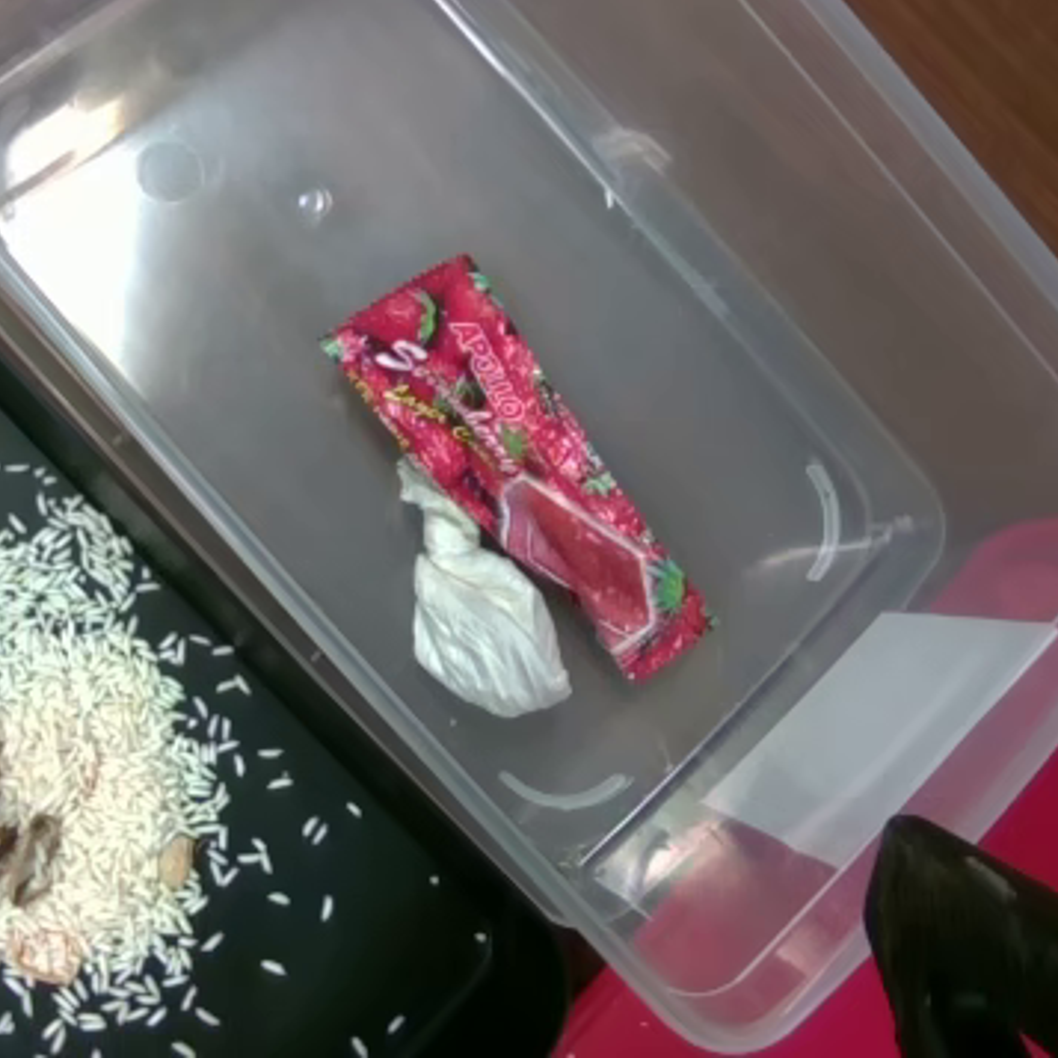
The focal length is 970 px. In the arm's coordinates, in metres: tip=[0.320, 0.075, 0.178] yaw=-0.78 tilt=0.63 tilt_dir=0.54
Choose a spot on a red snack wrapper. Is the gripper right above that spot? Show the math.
Red snack wrapper: at (431, 351)
Going straight down, the gripper lands at: (292, 738)
Gap right in the image ≈ 0.036 m
Gap up in the image ≈ 0.112 m
Image right, in the arm's axes = (cos(yaw), sin(yaw)) = (cos(-0.78), sin(-0.78)) = (0.711, -0.703)
Image up, in the arm's axes = (-sin(yaw), cos(yaw)) = (0.703, 0.711)
Move = gap right * image right + gap up * image up = 0.036 * (0.711, -0.703) + 0.112 * (0.703, 0.711) = (0.104, 0.054) m
New position = tip + move = (0.320, 0.075) + (0.104, 0.054) = (0.424, 0.129) m
Length of the move = sqrt(0.104^2 + 0.054^2) = 0.117 m
Lined up (within 0.02 m)? 0.117 >= 0.02, so no
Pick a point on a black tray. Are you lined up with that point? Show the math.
Black tray: at (431, 952)
Going straight down, the gripper lands at: (292, 738)
Gap right in the image ≈ 0.041 m
Gap up in the image ≈ -0.062 m
Image right, in the arm's axes = (cos(yaw), sin(yaw)) = (cos(-0.78), sin(-0.78)) = (0.711, -0.703)
Image up, in the arm's axes = (-sin(yaw), cos(yaw)) = (0.703, 0.711)
Move = gap right * image right + gap up * image up = 0.041 * (0.711, -0.703) + (-0.062) * (0.703, 0.711) = (-0.014, -0.073) m
New position = tip + move = (0.320, 0.075) + (-0.014, -0.073) = (0.306, 0.002) m
Length of the move = sqrt((-0.014)^2 + (-0.073)^2) = 0.074 m
Lined up (within 0.02 m)? 0.074 >= 0.02, so no
